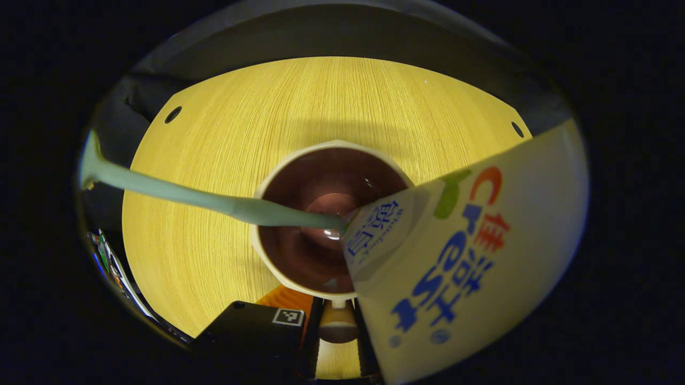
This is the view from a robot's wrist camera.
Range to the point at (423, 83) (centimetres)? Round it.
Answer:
From where the picture was taken, the point at (423, 83) is about 29 cm away.
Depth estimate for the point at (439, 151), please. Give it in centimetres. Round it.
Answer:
The point at (439, 151) has a depth from the camera of 24 cm.
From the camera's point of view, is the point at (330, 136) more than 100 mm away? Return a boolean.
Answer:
true
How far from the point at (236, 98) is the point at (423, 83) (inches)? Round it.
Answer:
Between the point at (423, 83) and the point at (236, 98), the distance is 16 in.
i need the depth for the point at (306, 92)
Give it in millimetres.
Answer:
Looking through the camera, the point at (306, 92) is about 260 mm away.
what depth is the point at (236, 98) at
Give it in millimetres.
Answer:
The camera is separated from the point at (236, 98) by 255 mm.
